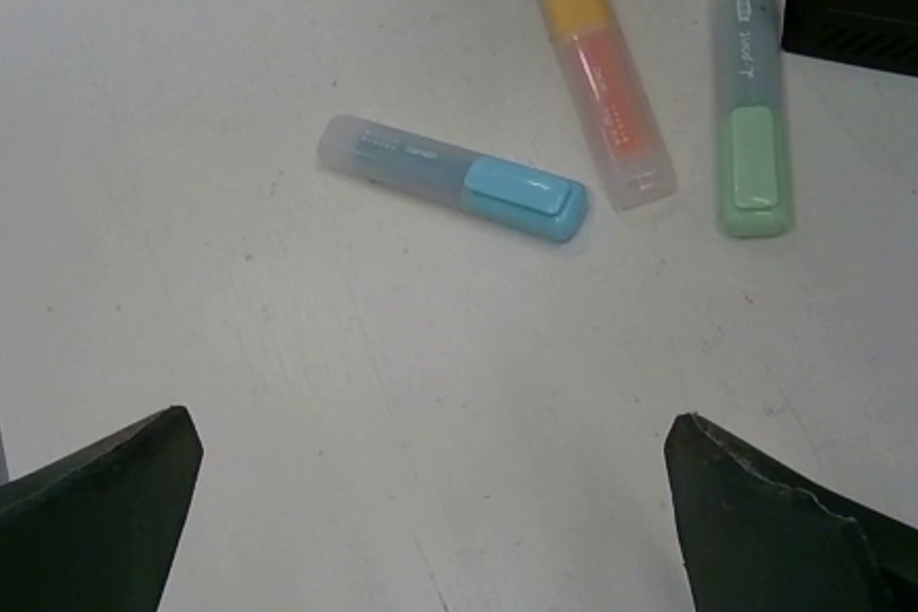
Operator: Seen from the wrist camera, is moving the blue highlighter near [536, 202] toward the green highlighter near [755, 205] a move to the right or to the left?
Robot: right
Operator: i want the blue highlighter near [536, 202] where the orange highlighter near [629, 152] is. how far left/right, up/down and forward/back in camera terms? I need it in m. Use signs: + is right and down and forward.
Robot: (0.034, -0.019, 0.000)
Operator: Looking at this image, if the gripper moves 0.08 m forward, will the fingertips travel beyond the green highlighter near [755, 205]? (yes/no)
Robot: No
